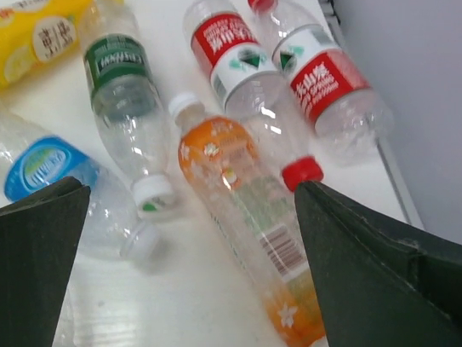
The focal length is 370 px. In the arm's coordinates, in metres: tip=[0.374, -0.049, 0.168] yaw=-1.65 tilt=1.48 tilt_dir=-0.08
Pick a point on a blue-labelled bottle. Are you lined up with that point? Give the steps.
Blue-labelled bottle: pixel (22, 159)
Spot straight below the gripper: (182, 285)
Gap right in the picture: about -0.122 m
Gap up in the picture: about 0.073 m
Picture right, in the arm's axes = (cos(yaw), sin(yaw)) = (cos(-1.65), sin(-1.65)) = (-0.079, -0.997)
Picture up, in the arm's axes = (-sin(yaw), cos(yaw)) = (0.997, -0.079)
Move = gap right * picture right + gap up * picture up = -0.122 * (-0.079, -0.997) + 0.073 * (0.997, -0.079) = (0.082, 0.116) m
Target = tip + move = (0.374, -0.049) + (0.082, 0.116) = (0.456, 0.067) m
Distance to move = sqrt(0.082^2 + 0.116^2) = 0.142 m
Lined up (within 0.02 m)? 0.142 >= 0.02, so no
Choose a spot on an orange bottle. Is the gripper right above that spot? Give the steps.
Orange bottle: pixel (248, 199)
Spot straight below the gripper: (182, 285)
Gap right in the picture: about 0.045 m
Gap up in the picture: about 0.046 m
Picture right, in the arm's axes = (cos(yaw), sin(yaw)) = (cos(-1.65), sin(-1.65)) = (-0.079, -0.997)
Picture up, in the arm's axes = (-sin(yaw), cos(yaw)) = (0.997, -0.079)
Move = gap right * picture right + gap up * picture up = 0.045 * (-0.079, -0.997) + 0.046 * (0.997, -0.079) = (0.042, -0.048) m
Target = tip + move = (0.374, -0.049) + (0.042, -0.048) = (0.416, -0.097) m
Distance to move = sqrt(0.042^2 + (-0.048)^2) = 0.064 m
Lined up (within 0.02 m)? 0.064 >= 0.02, so no
